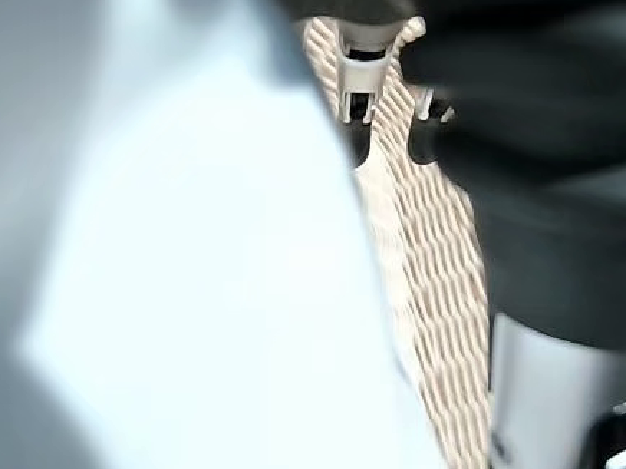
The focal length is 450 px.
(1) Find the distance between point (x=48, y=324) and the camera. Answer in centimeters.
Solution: 7.8
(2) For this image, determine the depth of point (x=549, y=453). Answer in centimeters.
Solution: 8.5
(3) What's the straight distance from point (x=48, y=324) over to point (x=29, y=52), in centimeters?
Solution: 4.9
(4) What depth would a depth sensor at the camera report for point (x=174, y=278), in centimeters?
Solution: 8.6
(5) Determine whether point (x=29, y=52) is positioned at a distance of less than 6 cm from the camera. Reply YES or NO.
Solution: NO.
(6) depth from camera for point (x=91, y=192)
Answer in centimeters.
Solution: 8.5
